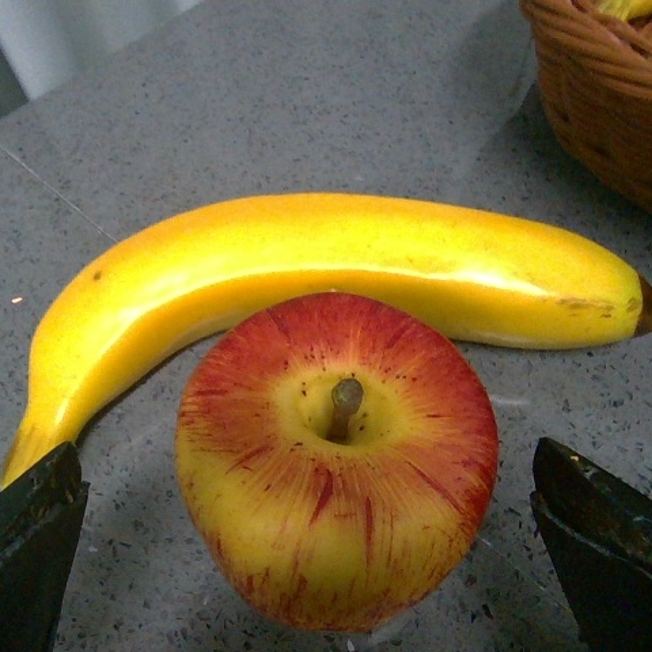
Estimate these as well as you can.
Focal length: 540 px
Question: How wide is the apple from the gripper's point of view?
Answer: It measures about 6.2 cm.

